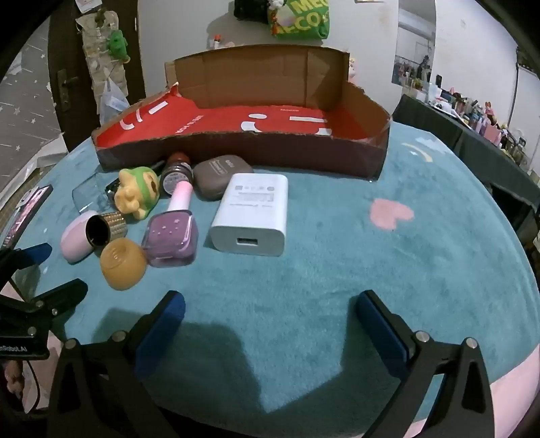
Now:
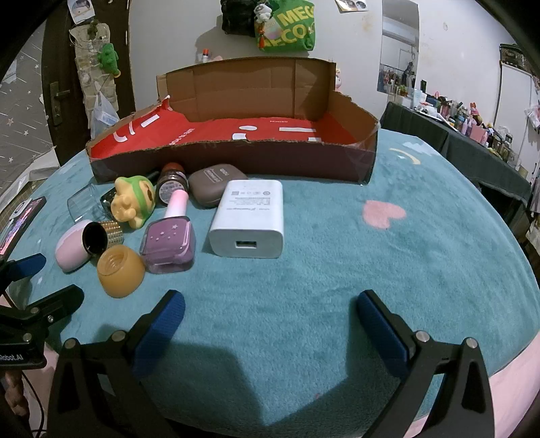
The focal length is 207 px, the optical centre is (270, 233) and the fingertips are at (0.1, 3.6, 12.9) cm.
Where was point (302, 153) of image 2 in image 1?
[310, 147]
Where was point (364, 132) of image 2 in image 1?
[376, 128]
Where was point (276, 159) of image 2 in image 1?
[284, 152]
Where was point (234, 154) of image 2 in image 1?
[241, 145]
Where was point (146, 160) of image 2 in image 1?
[152, 149]
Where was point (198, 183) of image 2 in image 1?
[203, 175]
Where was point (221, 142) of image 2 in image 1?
[228, 133]
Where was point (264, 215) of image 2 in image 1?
[267, 212]
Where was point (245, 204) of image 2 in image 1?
[248, 200]
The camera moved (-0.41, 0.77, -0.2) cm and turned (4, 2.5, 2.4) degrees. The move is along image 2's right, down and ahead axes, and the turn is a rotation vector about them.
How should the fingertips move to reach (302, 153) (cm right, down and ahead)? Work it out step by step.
In image 1: (310, 147)
Lens distortion: too large to triangulate
Depth by eye ≈ 18.3 cm
Right of the camera ≈ 3.0 cm
Down from the camera ≈ -7.5 cm
Offset = (right, down, depth) − fingertips = (3.0, -7.5, 18.3) − (0.1, 3.6, 12.9) = (2.9, -11.1, 5.4) cm
Would closing now pinch that exact spot? no
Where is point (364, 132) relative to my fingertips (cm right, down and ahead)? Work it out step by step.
In image 1: (376, 128)
Lens distortion: too large to triangulate
Depth by eye ≈ 18.8 cm
Right of the camera ≈ 10.2 cm
Down from the camera ≈ -10.9 cm
Offset = (right, down, depth) − fingertips = (10.2, -10.9, 18.8) − (0.1, 3.6, 12.9) = (10.1, -14.5, 5.9) cm
Would closing now pinch that exact spot? no
